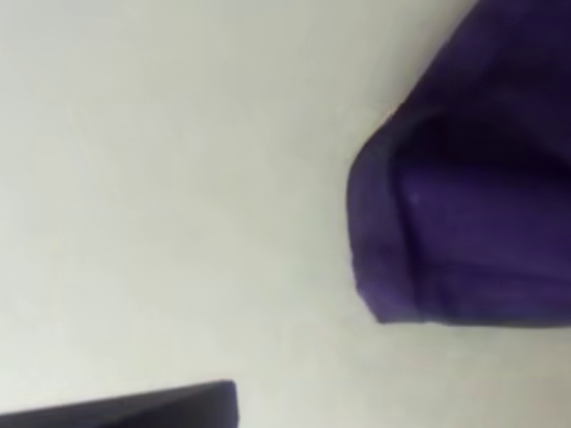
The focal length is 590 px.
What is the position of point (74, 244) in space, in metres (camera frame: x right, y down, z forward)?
(-0.107, 0.014, 0.287)

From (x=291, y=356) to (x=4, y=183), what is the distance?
186 millimetres

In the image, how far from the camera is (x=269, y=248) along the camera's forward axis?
0.265 metres

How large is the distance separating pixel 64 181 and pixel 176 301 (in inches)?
3.56

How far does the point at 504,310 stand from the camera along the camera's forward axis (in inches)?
9.16

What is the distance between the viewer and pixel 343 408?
9.64 inches

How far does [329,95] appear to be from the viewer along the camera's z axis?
272mm

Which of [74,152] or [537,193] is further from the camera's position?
[74,152]

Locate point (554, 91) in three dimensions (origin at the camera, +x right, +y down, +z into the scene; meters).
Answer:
(0.107, -0.051, 0.219)

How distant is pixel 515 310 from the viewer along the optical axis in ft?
0.759

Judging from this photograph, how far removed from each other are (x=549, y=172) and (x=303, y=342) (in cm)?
12.6

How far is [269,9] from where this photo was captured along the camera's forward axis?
0.287 metres

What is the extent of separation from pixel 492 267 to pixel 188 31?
0.623 feet

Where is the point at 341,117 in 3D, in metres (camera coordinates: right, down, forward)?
(0.025, -0.044, 0.268)

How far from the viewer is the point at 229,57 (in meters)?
0.287

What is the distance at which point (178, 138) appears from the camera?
11.20 inches

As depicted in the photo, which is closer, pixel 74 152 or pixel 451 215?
pixel 451 215

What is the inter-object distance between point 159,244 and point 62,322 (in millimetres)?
66

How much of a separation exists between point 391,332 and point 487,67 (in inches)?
4.79

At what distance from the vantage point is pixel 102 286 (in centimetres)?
28.0

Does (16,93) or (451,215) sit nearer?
(451,215)
